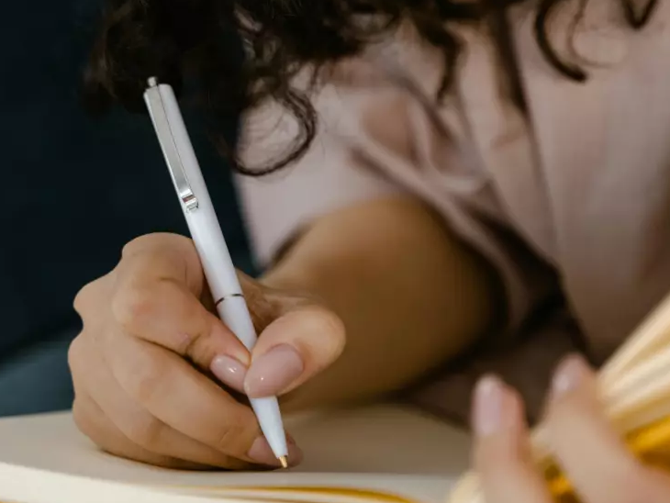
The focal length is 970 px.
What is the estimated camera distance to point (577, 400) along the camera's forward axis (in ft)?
0.85

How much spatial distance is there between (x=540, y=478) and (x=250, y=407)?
0.18 meters

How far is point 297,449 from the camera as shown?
421mm

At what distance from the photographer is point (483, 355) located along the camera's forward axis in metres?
0.63

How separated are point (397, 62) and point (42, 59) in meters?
0.27

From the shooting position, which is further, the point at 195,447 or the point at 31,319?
the point at 31,319

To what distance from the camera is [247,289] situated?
467 mm

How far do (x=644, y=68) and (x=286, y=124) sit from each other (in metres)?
0.22

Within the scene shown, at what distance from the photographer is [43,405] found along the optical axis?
0.68 m

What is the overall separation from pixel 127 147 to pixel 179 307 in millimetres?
376

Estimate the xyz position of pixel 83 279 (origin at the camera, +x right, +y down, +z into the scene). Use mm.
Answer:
(-192, 21, 749)

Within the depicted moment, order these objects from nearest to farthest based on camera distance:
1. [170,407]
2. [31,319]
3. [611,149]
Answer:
[170,407] → [611,149] → [31,319]

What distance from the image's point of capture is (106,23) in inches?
21.1

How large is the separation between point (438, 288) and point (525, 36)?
0.17 metres

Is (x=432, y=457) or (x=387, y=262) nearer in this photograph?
(x=432, y=457)

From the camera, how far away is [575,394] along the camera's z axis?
10.3 inches

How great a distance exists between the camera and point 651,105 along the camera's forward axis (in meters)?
0.53

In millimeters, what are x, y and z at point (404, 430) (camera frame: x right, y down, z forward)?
(37, 96, 515)

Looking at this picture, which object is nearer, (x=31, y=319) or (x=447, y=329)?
(x=447, y=329)

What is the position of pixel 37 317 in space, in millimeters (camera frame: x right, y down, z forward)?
(-224, 49, 738)

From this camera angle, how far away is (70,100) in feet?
2.38

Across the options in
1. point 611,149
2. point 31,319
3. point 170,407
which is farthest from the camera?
point 31,319

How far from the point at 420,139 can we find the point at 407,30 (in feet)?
0.23
